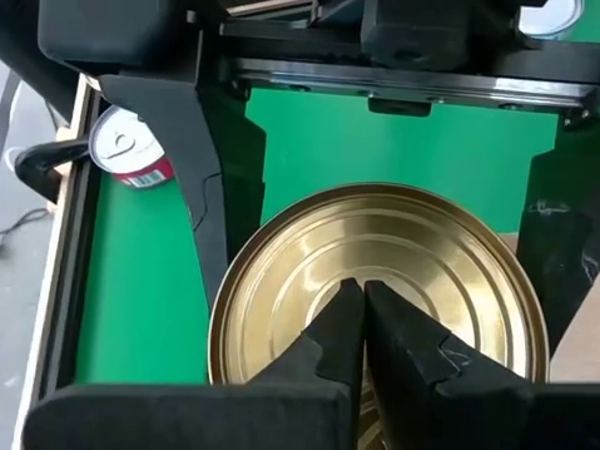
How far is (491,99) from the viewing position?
10.5cm

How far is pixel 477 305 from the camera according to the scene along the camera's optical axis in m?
0.100

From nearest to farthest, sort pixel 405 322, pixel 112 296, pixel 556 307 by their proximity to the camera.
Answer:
pixel 405 322 < pixel 556 307 < pixel 112 296

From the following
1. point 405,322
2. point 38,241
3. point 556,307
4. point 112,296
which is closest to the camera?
point 405,322

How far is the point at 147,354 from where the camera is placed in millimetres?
297

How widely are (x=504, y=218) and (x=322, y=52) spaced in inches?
9.10

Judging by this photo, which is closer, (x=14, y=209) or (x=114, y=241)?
(x=114, y=241)

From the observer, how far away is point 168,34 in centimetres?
8.6

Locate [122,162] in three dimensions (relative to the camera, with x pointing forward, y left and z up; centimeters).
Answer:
(32.6, 13.8, 4.9)

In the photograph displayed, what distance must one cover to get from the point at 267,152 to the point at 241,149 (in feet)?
0.729

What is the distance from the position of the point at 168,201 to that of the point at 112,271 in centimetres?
6.9

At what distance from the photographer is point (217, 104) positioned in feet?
0.335

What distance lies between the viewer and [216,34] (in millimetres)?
103

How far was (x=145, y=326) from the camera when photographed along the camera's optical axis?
304mm

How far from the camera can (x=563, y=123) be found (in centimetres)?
11.0

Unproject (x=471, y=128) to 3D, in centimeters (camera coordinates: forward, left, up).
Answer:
(31.2, -13.6, 7.6)

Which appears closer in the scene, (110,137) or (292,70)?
(292,70)

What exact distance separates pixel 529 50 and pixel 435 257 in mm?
57

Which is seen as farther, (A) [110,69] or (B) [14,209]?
(B) [14,209]

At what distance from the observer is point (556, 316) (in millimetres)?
99

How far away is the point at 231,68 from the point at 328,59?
2.7 centimetres

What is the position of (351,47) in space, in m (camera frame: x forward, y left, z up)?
(0.103, -0.013, 0.045)

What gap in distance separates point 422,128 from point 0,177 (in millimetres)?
1609
